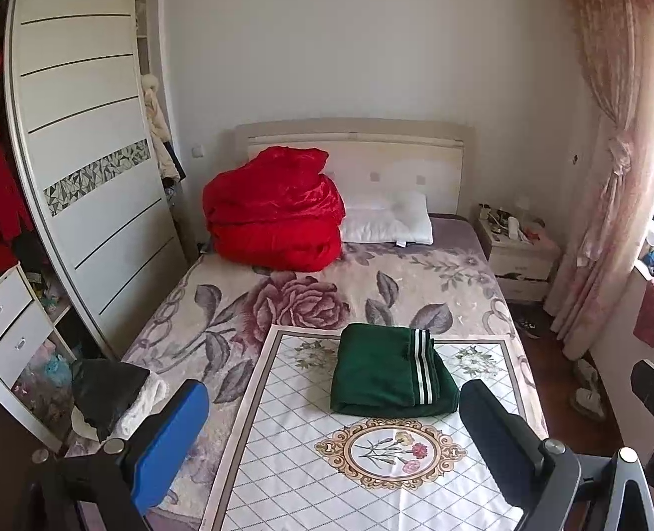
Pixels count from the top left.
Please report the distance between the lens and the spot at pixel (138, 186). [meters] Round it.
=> 1.62 m
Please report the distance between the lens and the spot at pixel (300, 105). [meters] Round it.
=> 1.70 m
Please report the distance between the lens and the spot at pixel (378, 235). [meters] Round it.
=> 1.59 m
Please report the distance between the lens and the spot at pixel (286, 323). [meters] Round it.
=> 1.08 m
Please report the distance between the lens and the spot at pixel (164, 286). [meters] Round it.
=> 1.95 m
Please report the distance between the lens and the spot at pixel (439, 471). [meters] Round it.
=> 0.58 m
